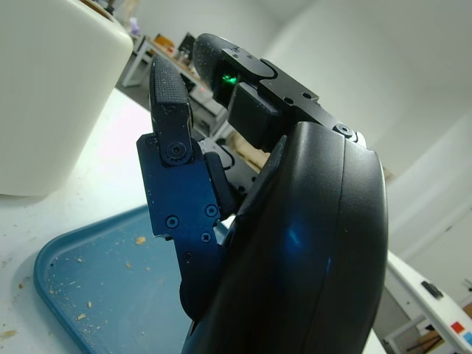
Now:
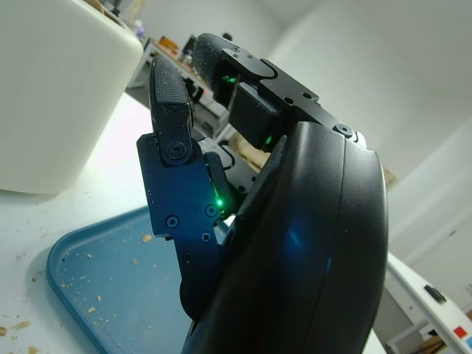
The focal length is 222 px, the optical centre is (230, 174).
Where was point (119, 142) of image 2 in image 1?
[112, 142]
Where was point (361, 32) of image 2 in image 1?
[357, 29]
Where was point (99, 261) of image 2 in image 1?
[89, 265]
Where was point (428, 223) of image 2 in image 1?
[424, 219]
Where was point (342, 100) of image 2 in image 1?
[339, 97]
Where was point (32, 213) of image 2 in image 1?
[20, 216]
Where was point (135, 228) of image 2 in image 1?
[128, 230]
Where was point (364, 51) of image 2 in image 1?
[360, 49]
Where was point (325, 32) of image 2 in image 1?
[321, 29]
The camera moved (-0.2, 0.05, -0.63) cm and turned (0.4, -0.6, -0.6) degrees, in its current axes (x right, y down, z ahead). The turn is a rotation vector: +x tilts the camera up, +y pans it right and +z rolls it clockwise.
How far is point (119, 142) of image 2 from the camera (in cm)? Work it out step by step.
Match in image 1: (112, 142)
Lens distortion: small
Without the rotation = (112, 142) rotated by (-0.4, 0.6, 0.6) degrees = (115, 143)
Disparity in x = 115 - 119 = -4 px, too small to triangulate
Estimated depth ≈ 33.0 cm
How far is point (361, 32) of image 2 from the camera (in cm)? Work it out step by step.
Match in image 1: (357, 29)
Lens distortion: small
Without the rotation = (357, 29) rotated by (-0.4, 0.6, 0.6) degrees = (361, 32)
Disparity in x = 361 - 361 = 0 px, too small to triangulate
Estimated depth ≈ 258.8 cm
